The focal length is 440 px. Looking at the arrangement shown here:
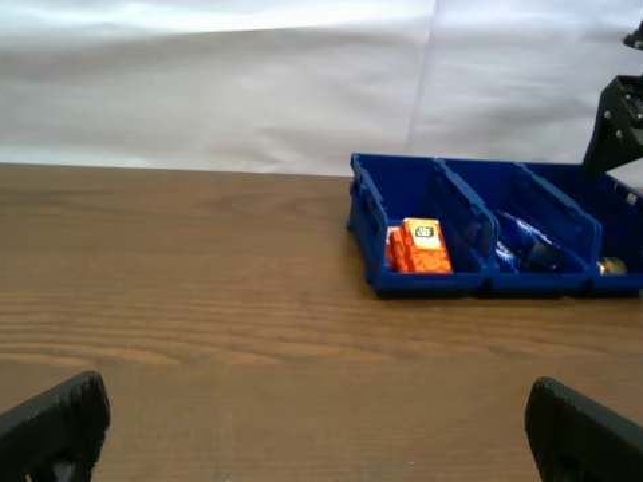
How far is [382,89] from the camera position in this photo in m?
0.563

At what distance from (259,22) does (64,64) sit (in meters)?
0.237

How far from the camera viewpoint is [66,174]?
21.40 inches

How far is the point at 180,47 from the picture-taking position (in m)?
0.511

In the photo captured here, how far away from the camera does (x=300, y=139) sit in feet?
1.926

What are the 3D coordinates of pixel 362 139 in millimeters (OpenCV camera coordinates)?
(55, -138, 596)

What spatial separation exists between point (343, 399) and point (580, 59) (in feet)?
1.804

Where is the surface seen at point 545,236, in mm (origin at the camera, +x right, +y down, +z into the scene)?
(214, -4, 420)

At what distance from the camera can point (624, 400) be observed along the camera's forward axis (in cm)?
32.6

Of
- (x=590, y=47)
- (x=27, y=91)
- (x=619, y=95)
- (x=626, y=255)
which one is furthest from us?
(x=590, y=47)

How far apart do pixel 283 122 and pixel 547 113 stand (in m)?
0.366

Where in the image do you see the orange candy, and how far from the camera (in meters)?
[421, 247], 0.400 meters

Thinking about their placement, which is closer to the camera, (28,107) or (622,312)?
(622,312)

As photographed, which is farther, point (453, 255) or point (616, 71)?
point (616, 71)

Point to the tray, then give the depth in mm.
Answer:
(374,220), 396 mm

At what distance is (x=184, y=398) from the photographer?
0.287 meters

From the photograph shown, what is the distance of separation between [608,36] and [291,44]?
0.409 meters

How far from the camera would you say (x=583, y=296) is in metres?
0.433

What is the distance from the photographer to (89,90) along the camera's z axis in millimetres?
523
